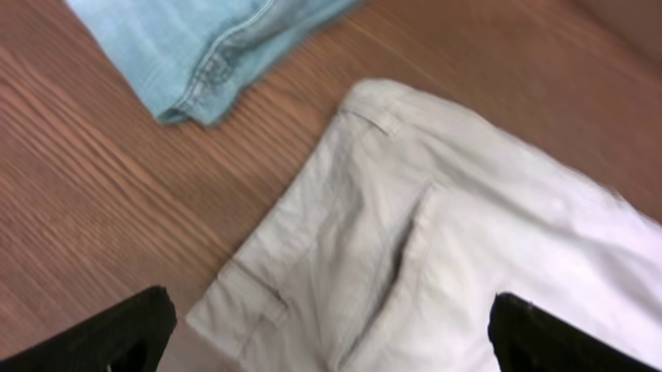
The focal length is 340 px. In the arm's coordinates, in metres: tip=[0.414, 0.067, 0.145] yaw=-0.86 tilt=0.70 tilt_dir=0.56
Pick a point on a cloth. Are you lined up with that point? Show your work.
Cloth: at (191, 48)
Spot straight below the gripper: (304, 282)
Offset right in the picture ≈ -0.083 m
Offset up in the picture ≈ 0.152 m
Picture right, in the arm's axes = (cos(yaw), sin(yaw)) = (cos(-0.86), sin(-0.86)) = (0.652, -0.758)
Picture up, in the arm's axes = (-sin(yaw), cos(yaw)) = (0.758, 0.652)
Move = offset right × picture right + offset up × picture up = -0.083 × (0.652, -0.758) + 0.152 × (0.758, 0.652) = (0.061, 0.162) m
New position = tip + move = (0.414, 0.067) + (0.061, 0.162) = (0.475, 0.229) m
Length of the move = √(0.061² + 0.162²) = 0.173 m
Lined up (within 0.02 m)? 0.173 ≥ 0.02, so no
